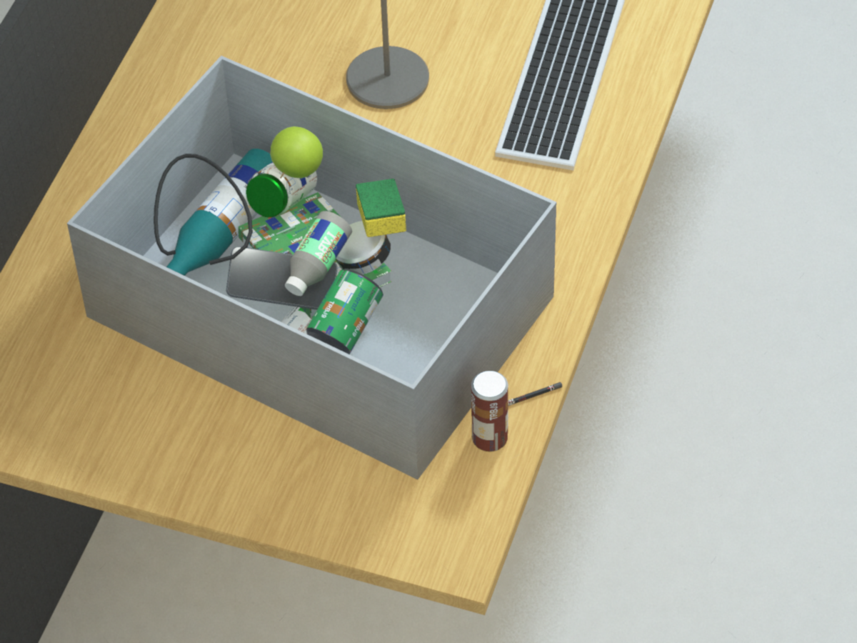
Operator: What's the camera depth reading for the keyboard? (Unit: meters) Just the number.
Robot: 4.02
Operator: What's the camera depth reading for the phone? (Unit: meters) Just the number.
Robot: 3.60
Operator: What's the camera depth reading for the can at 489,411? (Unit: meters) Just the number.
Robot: 3.49
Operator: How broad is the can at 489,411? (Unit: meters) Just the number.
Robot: 0.05
